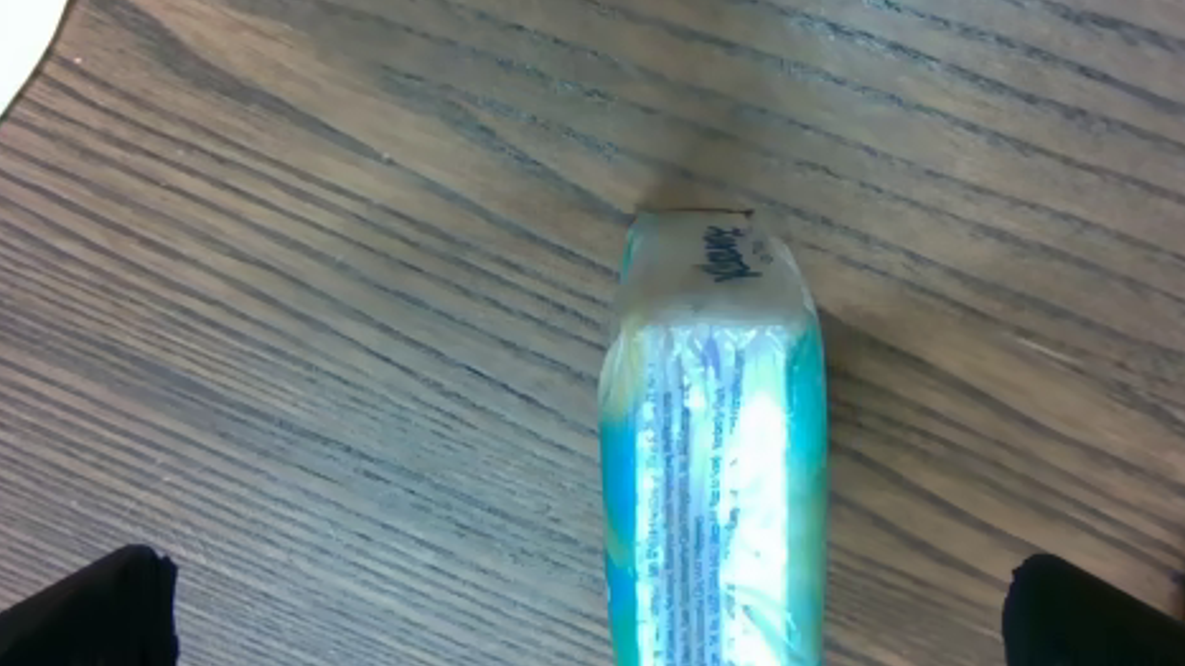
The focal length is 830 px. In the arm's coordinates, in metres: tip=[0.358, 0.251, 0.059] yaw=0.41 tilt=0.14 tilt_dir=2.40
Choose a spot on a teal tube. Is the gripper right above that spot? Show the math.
Teal tube: pixel (718, 502)
Spot straight below the gripper: (615, 533)
Gap right in the picture ~ 0.013 m
Gap up in the picture ~ 0.005 m
Picture right, in the arm's axes = (cos(yaw), sin(yaw)) = (cos(0.41), sin(0.41)) = (0.917, 0.399)
Picture up, in the arm's axes = (-sin(yaw), cos(yaw)) = (-0.399, 0.917)
Move = gap right * picture right + gap up * picture up = 0.013 * (0.917, 0.399) + 0.005 * (-0.399, 0.917) = (0.010, 0.010) m
Target = tip + move = (0.358, 0.251) + (0.010, 0.010) = (0.368, 0.261) m
Length of the move = sqrt(0.010**2 + 0.010**2) = 0.014 m
Lined up (within 0.02 m)? 0.014 < 0.02, so yes
